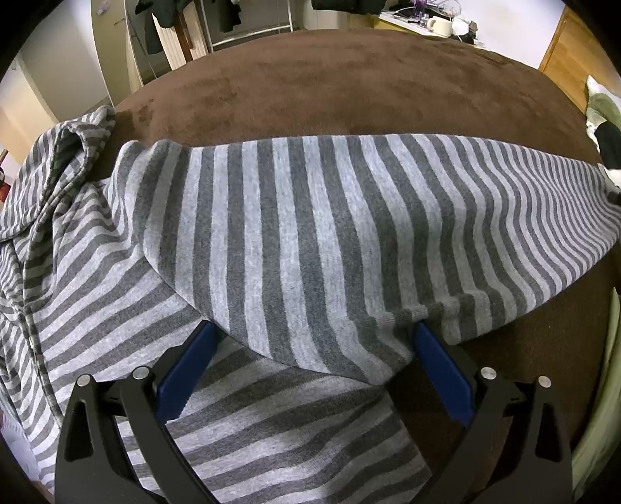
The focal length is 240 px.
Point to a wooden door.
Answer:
(571, 46)

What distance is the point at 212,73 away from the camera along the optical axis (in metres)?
0.19

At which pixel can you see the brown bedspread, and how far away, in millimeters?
(349,89), 180 millimeters

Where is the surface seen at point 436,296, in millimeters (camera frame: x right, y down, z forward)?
(65, 21, 111)

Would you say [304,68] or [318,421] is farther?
[304,68]

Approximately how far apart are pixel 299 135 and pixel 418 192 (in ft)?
0.31

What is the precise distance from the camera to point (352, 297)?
10.5 centimetres

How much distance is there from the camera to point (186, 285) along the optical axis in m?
0.11

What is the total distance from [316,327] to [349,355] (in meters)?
0.02

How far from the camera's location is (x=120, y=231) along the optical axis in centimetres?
12.3

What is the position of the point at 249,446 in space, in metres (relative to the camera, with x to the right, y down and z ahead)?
(-0.028, 0.086, 0.079)

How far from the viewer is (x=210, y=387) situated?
9.3cm

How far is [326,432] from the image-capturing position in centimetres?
8.4

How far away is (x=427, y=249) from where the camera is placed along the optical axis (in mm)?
115

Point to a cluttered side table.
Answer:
(427, 23)

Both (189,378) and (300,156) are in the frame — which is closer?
(189,378)

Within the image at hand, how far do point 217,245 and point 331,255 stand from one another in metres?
0.06

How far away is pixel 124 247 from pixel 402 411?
19.0 centimetres

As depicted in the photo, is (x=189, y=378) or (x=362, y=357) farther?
(x=362, y=357)

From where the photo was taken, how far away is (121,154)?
109mm
